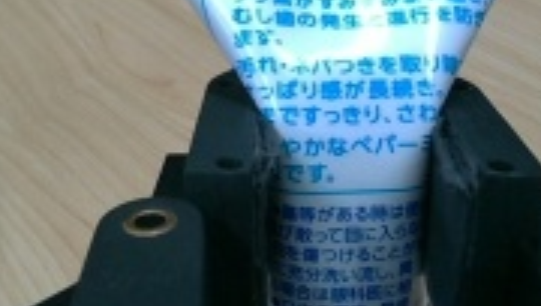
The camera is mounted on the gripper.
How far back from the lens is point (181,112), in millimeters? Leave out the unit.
408
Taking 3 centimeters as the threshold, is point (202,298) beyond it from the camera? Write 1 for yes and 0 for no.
1
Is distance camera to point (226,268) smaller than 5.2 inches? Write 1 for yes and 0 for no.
1
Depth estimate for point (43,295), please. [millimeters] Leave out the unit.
340
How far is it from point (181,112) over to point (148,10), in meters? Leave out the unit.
0.115
